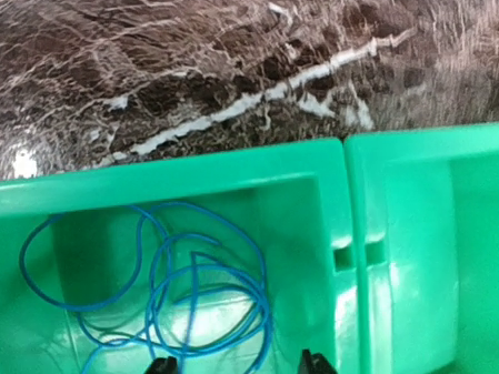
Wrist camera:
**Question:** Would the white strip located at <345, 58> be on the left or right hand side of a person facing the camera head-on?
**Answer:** left

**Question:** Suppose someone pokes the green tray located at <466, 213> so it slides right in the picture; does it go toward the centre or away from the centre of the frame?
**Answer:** away from the centre

